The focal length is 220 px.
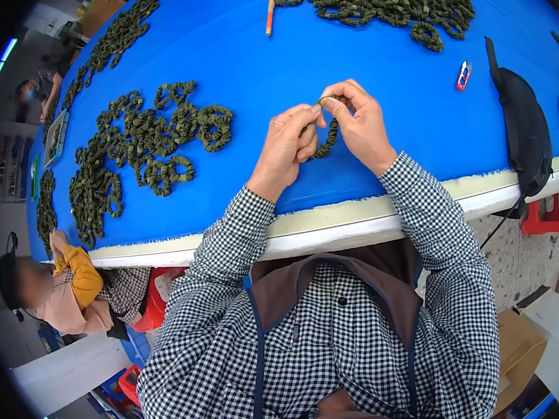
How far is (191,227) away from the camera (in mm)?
418

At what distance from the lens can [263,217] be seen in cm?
30.1

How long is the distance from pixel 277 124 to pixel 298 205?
0.437 feet

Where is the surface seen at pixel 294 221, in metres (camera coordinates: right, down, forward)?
(0.024, 0.019, 0.344)

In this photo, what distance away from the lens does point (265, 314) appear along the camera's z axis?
219 millimetres

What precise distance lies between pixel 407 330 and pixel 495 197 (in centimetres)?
28.9

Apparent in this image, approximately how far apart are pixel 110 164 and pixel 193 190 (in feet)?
1.105

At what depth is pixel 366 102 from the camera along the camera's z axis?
0.217 m

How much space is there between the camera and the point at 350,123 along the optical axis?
228mm

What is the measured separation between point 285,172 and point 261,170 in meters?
0.031

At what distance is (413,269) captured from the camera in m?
0.417

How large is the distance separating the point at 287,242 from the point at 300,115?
0.652 feet

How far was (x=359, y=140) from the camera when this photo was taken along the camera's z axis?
9.04 inches

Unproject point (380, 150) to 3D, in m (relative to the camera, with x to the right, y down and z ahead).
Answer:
(0.119, -0.071, 0.229)

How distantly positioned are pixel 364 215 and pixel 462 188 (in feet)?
0.606

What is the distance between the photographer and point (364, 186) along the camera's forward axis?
316 millimetres

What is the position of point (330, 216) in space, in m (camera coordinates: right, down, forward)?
(0.080, 0.011, 0.329)

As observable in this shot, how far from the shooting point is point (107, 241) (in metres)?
0.507
